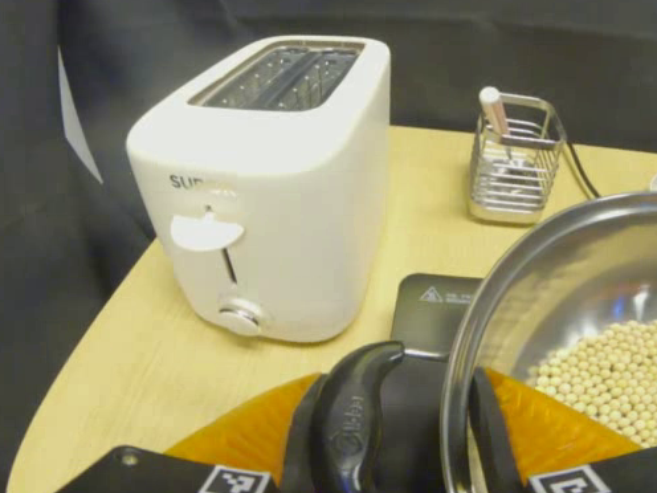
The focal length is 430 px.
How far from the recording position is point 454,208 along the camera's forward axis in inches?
16.79

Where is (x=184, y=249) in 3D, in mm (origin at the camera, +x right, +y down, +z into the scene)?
(-91, 5, 259)

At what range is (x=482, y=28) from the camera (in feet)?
1.47

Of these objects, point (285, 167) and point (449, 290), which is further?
point (449, 290)

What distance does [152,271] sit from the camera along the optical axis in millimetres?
384

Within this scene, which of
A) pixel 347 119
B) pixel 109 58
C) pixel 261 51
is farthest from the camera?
pixel 109 58

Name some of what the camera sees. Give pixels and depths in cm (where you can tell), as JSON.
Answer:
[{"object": "wire holder", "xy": [514, 162]}, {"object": "black induction cooktop", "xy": [427, 301], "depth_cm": 28.1}, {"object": "white toaster", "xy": [268, 196], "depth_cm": 21.1}]

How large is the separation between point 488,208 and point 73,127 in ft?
2.21

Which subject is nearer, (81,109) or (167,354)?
(167,354)

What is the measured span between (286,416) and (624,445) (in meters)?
0.09

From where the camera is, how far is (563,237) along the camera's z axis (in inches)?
7.20

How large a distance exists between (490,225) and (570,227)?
0.22 meters

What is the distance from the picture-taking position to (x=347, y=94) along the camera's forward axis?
249 millimetres

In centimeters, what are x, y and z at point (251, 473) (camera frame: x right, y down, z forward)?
(-2.0, 5.8, 8.1)

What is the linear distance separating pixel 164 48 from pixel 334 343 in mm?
526

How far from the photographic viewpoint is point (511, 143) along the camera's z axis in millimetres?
348

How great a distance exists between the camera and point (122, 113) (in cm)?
62.6

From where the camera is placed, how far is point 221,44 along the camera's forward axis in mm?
533
